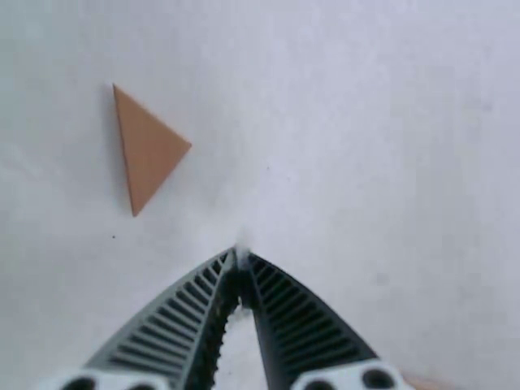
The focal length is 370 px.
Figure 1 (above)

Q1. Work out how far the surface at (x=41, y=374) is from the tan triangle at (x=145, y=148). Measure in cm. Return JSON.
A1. {"value_cm": 9.7}

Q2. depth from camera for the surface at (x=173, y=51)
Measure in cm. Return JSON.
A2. {"value_cm": 13.9}

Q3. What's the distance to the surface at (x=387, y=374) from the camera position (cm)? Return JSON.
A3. {"value_cm": 7.5}

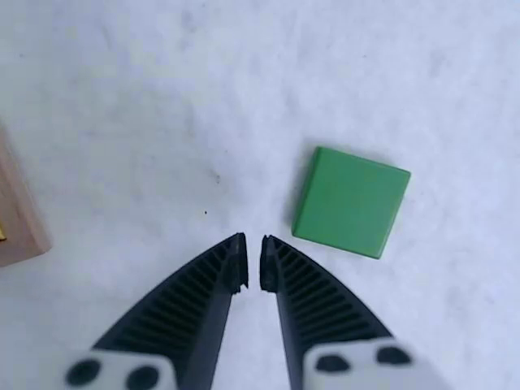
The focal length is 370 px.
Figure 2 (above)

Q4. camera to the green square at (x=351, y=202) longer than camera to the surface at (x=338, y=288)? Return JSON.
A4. {"value": true}

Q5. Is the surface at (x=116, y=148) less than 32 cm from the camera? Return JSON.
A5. {"value": true}

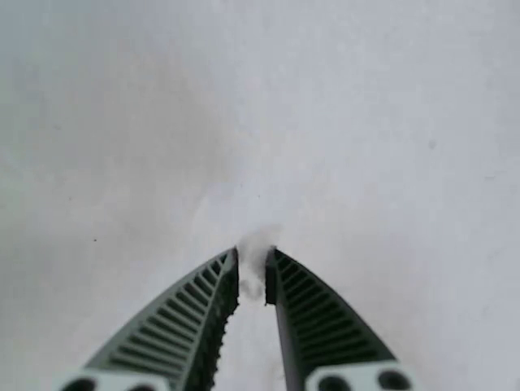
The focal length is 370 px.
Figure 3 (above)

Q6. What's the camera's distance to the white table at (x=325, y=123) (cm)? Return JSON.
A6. {"value_cm": 17.3}

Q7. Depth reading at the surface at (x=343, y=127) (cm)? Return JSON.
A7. {"value_cm": 17.5}

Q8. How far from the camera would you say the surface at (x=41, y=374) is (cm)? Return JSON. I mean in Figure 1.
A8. {"value_cm": 14.1}

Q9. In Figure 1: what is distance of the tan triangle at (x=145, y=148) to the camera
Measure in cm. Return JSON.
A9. {"value_cm": 13.3}

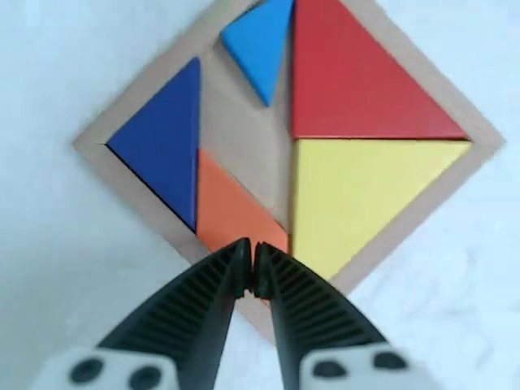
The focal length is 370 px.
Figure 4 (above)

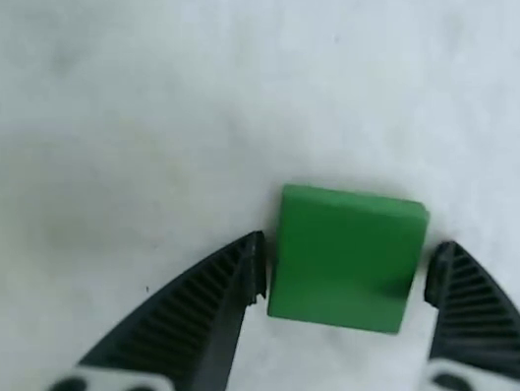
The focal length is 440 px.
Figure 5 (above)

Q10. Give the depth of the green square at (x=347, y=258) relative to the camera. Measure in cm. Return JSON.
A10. {"value_cm": 11.3}

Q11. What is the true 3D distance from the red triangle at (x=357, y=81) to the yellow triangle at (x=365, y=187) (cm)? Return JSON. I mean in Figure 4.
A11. {"value_cm": 4.2}

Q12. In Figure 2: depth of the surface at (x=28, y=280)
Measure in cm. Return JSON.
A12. {"value_cm": 15.3}

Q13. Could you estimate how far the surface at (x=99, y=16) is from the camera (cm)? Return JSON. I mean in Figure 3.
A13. {"value_cm": 15.4}

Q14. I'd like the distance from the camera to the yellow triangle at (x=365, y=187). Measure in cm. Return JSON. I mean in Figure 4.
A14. {"value_cm": 14.6}

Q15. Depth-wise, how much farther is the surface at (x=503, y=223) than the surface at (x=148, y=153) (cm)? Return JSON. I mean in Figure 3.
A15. {"value_cm": 3.6}

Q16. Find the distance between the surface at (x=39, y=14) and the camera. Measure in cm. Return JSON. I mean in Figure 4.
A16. {"value_cm": 14.5}

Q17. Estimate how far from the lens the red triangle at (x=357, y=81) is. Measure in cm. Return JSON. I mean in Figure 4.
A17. {"value_cm": 14.5}

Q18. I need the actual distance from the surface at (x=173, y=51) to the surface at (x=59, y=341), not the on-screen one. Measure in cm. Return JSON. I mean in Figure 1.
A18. {"value_cm": 11.8}

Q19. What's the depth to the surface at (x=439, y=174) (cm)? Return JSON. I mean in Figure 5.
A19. {"value_cm": 11.2}

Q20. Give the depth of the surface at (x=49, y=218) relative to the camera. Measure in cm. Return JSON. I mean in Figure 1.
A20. {"value_cm": 13.8}

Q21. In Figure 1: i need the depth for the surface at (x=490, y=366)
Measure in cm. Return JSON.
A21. {"value_cm": 16.6}

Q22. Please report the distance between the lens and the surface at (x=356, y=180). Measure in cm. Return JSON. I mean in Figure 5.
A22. {"value_cm": 11.5}

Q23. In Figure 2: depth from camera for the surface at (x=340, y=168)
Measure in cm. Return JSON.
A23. {"value_cm": 13.6}

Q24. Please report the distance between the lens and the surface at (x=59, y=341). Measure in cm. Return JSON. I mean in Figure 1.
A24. {"value_cm": 14.1}

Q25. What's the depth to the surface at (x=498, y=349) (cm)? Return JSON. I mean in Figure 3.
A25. {"value_cm": 19.1}

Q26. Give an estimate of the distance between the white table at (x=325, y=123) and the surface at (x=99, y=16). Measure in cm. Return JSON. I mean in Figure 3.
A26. {"value_cm": 10.8}

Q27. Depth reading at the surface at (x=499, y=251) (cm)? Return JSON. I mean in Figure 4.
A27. {"value_cm": 15.6}

